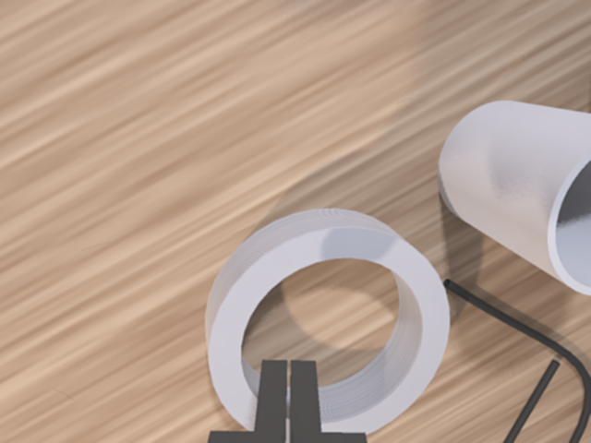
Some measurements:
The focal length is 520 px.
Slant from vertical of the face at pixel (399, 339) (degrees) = 0
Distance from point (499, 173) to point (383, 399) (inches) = 4.3
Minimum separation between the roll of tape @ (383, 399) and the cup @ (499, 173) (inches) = 0.9
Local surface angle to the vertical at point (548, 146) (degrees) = 0
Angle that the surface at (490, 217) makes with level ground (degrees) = 90
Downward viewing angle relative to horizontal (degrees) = 67
